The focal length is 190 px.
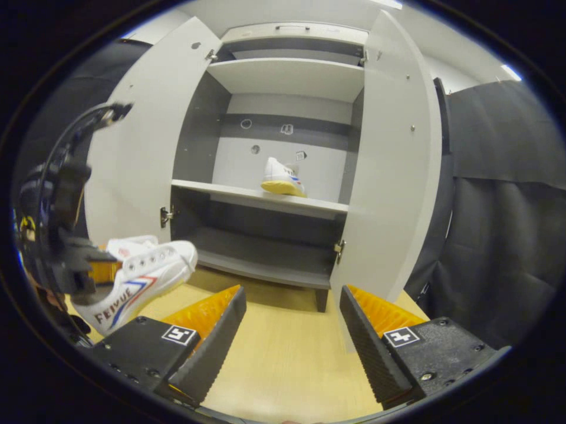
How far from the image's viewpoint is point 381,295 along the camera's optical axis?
0.163 m

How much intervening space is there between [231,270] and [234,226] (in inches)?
11.92

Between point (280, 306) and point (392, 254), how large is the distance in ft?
1.241

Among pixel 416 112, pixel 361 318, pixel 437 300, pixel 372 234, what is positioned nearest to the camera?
pixel 361 318

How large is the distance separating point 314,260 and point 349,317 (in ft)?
1.338

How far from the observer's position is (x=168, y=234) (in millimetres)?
448

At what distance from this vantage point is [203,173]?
61.1 cm

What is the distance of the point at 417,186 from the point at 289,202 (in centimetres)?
28.9

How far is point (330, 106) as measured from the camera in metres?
0.587

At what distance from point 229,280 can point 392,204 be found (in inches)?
20.40

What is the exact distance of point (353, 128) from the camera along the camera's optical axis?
531mm

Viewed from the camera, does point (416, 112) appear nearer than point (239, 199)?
Yes

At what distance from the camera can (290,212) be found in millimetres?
643

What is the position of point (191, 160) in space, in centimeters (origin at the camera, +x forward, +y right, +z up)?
(52.2, -28.6, 18.3)

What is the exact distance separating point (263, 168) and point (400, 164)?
1.779 ft

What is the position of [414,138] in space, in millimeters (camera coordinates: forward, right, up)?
(147, 135, 89)

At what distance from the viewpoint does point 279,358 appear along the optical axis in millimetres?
256

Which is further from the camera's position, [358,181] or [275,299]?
[275,299]

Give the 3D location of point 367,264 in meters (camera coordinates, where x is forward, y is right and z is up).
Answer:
(0.226, 0.112, -0.079)

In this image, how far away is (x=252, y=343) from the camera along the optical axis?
0.294 m

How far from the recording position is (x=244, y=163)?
672 mm

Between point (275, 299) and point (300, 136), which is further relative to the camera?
point (300, 136)

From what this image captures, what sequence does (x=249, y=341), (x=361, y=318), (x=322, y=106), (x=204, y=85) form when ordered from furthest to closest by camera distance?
1. (x=322, y=106)
2. (x=204, y=85)
3. (x=249, y=341)
4. (x=361, y=318)
